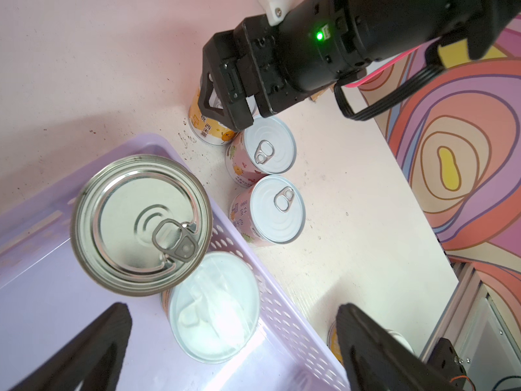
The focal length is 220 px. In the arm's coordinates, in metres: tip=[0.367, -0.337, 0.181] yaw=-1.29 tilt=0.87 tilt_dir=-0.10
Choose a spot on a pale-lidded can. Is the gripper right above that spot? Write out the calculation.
Pale-lidded can: pixel (141, 222)
Spot straight below the gripper: (190, 295)
Error right in the image ≈ -0.040 m
Error up in the image ≈ 0.046 m
Image right, in the arm's axes = (cos(yaw), sin(yaw)) = (cos(-1.29), sin(-1.29)) = (0.277, -0.961)
Image up, in the arm's axes = (-sin(yaw), cos(yaw)) = (0.961, 0.277)
Move = error right · image right + error up · image up = -0.040 · (0.277, -0.961) + 0.046 · (0.961, 0.277) = (0.033, 0.051) m
Goal = tip + move = (0.367, -0.337) + (0.033, 0.051) = (0.400, -0.286) m
Distance to move = √(0.033² + 0.051²) = 0.061 m
Lined up (within 0.02 m)? 0.061 ≥ 0.02, so no
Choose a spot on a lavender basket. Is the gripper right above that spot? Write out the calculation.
Lavender basket: pixel (8, 295)
Spot straight below the gripper: (190, 295)
Error right in the image ≈ -0.137 m
Error up in the image ≈ -0.001 m
Image right, in the arm's axes = (cos(yaw), sin(yaw)) = (cos(-1.29), sin(-1.29)) = (0.277, -0.961)
Image up, in the arm's axes = (-sin(yaw), cos(yaw)) = (0.961, 0.277)
Move = error right · image right + error up · image up = -0.137 · (0.277, -0.961) + (-0.001) · (0.961, 0.277) = (-0.039, 0.131) m
Goal = tip + move = (0.367, -0.337) + (-0.039, 0.131) = (0.328, -0.206) m
Distance to move = √((-0.039)² + 0.131²) = 0.137 m
Lined up (within 0.02 m)? 0.137 ≥ 0.02, so no
